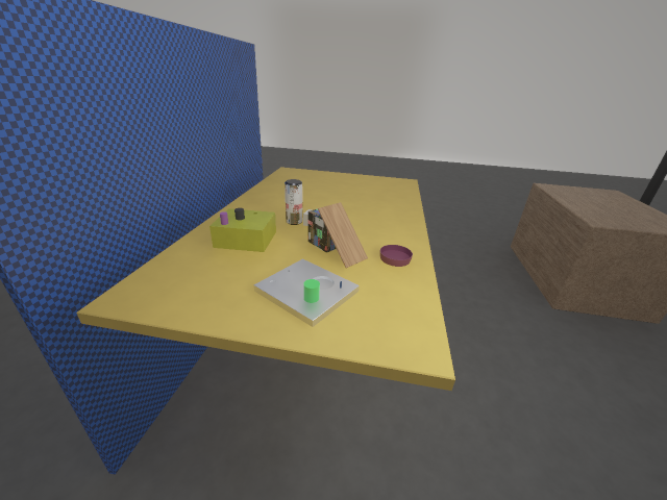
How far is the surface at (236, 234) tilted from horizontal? approximately 90 degrees
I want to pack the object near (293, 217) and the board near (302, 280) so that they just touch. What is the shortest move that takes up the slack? approximately 9.3 inches
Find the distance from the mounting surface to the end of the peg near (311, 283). approximately 1.4 inches
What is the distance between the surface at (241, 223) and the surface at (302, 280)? approximately 10.3 inches
